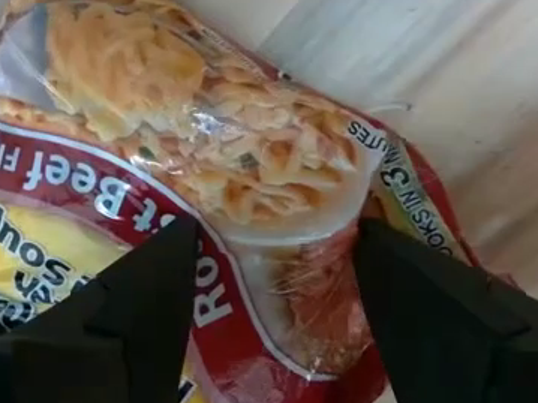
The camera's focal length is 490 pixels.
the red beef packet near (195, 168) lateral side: Left.
